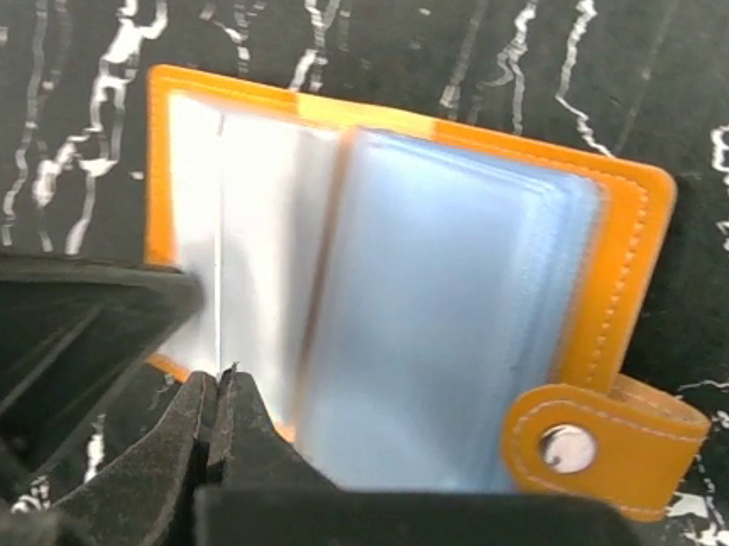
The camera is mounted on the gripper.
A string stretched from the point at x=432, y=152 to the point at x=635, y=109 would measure 43 millimeters.
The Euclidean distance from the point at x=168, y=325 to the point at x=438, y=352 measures 92 millimeters.
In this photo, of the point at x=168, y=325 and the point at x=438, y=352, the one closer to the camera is the point at x=438, y=352.
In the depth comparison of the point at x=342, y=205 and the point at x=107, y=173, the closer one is the point at x=342, y=205.
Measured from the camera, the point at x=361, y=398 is 197 millimeters away.
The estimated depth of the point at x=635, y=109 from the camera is 164 millimeters.
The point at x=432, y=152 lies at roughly 177 millimeters from the camera.
